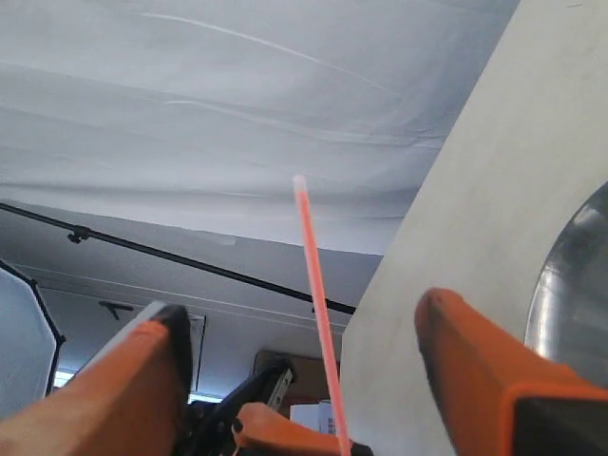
### The spot at pixel 214,171 to the spot at pixel 175,206, how far? (Unit: cm)
16.5 centimeters

### The spot at pixel 89,196 vs the spot at pixel 105,427: is the first one nearer the camera? (Y/N)
N

### How much distance lies between the spot at pixel 89,196 and the spot at pixel 232,209, point to point? (Unit: cm)
34.3 centimeters

### Say whether the spot at pixel 175,206 is located less than 62 centimeters from the camera that shot this. (Y/N)
N

### Please report the distance between the lens and the spot at pixel 232,209. (Unit: cm)
114.1 centimeters

### which of the spot at pixel 354,123 and the spot at pixel 56,430 does the camera see from farther away
The spot at pixel 354,123

### Next, the distance between the spot at pixel 105,427 and the spot at pixel 56,430. (Unit: cm)
0.6 centimeters

### Tell me the distance from the viewpoint to the spot at pixel 214,171. (Unit: cm)
105.1 centimeters

